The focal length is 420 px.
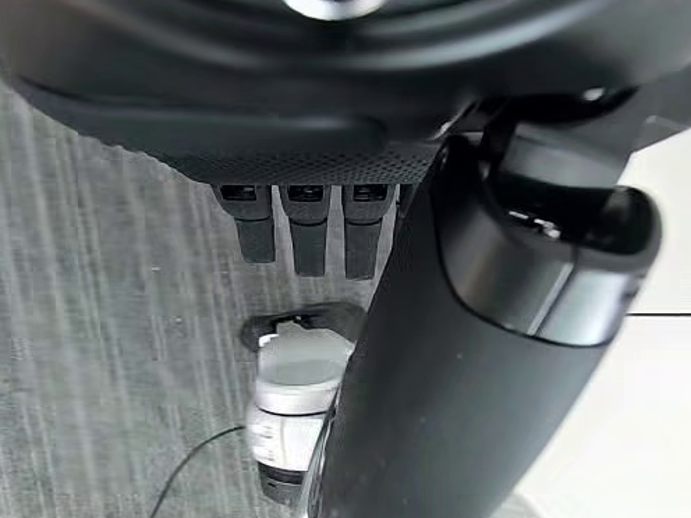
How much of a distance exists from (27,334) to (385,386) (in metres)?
0.67

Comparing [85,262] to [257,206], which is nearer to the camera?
[257,206]

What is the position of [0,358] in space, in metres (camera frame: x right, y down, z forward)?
(-0.462, 0.134, 0.565)

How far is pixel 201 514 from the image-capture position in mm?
621

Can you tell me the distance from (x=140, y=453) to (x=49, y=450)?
0.386ft

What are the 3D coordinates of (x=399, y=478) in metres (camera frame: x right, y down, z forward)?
(0.010, 0.043, 0.082)

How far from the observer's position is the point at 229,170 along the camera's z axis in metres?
0.09

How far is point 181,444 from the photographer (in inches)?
24.14

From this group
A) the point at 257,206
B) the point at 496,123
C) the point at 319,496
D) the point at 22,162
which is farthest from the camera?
the point at 22,162

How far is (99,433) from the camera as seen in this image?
1.944 ft

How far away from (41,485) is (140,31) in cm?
74.7

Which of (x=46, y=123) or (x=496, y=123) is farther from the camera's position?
(x=46, y=123)

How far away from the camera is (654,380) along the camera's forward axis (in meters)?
0.39

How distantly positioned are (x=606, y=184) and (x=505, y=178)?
0.047ft

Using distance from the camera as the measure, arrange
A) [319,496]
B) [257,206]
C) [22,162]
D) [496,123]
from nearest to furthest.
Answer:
1. [496,123]
2. [319,496]
3. [257,206]
4. [22,162]

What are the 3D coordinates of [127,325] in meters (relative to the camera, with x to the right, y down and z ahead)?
(-0.306, 0.093, 0.594)

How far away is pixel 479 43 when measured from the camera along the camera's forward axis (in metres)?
0.05

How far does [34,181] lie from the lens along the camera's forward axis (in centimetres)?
56.7

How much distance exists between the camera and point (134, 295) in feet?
1.95

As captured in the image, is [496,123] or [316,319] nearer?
[496,123]

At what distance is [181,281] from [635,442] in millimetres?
573

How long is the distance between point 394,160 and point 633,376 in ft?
1.46

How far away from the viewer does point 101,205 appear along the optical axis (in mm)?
583
